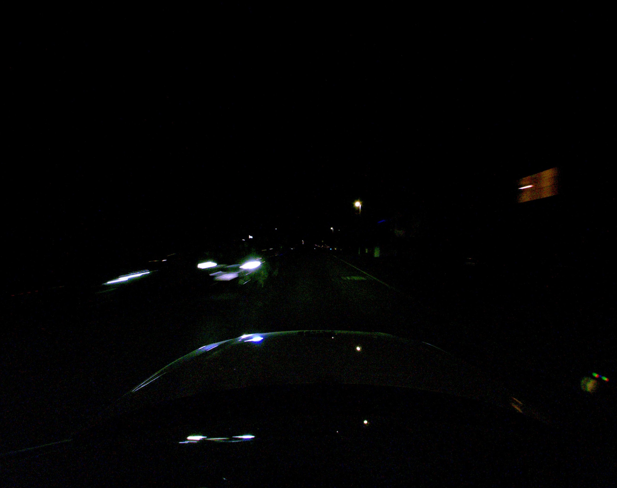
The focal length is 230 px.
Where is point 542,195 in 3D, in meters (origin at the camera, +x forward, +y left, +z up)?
(9.90, -9.85, 1.97)

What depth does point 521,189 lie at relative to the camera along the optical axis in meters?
12.5

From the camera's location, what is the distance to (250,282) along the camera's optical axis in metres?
7.83

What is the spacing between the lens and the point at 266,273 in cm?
837

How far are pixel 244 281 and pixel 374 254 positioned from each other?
2067 centimetres

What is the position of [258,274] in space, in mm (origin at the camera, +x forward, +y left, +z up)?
(7716, 1819, -1059)

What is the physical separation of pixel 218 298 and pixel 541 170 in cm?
1374

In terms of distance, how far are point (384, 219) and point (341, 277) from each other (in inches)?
807

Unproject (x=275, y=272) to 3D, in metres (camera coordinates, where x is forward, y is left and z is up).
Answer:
(10.97, 1.78, -1.41)

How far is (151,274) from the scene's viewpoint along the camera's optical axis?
21.6 feet

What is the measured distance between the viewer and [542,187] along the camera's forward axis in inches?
389

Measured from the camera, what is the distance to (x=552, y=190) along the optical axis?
9.52 meters

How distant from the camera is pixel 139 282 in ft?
20.0

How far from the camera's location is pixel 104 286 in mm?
5146

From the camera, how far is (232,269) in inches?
298
